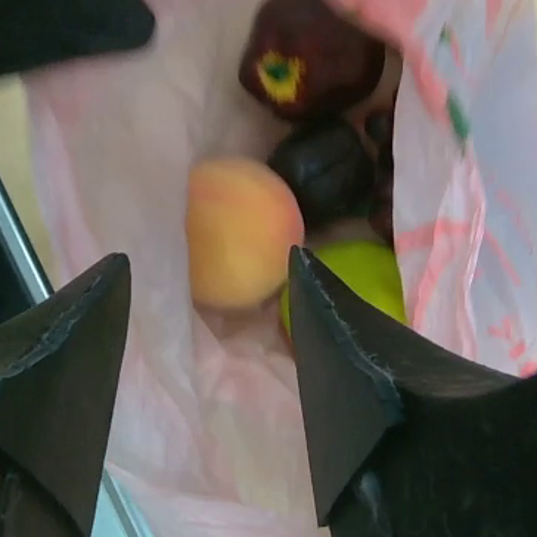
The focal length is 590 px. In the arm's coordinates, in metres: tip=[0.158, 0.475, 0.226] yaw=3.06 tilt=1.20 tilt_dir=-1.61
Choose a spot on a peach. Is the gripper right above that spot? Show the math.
Peach: pixel (244, 214)
Spot straight below the gripper: (254, 322)
Error right in the picture ≈ -0.001 m
Error up in the picture ≈ 0.044 m
Picture right, in the arm's axes = (cos(yaw), sin(yaw)) = (cos(3.06), sin(3.06)) = (-0.997, 0.082)
Picture up, in the arm's axes = (-sin(yaw), cos(yaw)) = (-0.082, -0.997)
Move = error right × picture right + error up × picture up = -0.001 × (-0.997, 0.082) + 0.044 × (-0.082, -0.997) = (-0.003, -0.044) m
Goal = tip + move = (0.158, 0.475) + (-0.003, -0.044) = (0.155, 0.431) m
Distance to move = √((-0.003)² + (-0.044)²) = 0.044 m
Lined up (within 0.02 m)? 0.044 ≥ 0.02, so no
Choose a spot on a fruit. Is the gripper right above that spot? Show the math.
Fruit: pixel (365, 264)
Spot straight below the gripper: (254, 322)
Error right in the picture ≈ 0.056 m
Error up in the picture ≈ 0.025 m
Picture right, in the arm's axes = (cos(yaw), sin(yaw)) = (cos(3.06), sin(3.06)) = (-0.997, 0.082)
Picture up, in the arm's axes = (-sin(yaw), cos(yaw)) = (-0.082, -0.997)
Move = error right × picture right + error up × picture up = 0.056 × (-0.997, 0.082) + 0.025 × (-0.082, -0.997) = (-0.058, -0.020) m
Goal = tip + move = (0.158, 0.475) + (-0.058, -0.020) = (0.100, 0.455) m
Distance to move = √((-0.058)² + (-0.020)²) = 0.061 m
Lined up (within 0.02 m)? 0.061 ≥ 0.02, so no
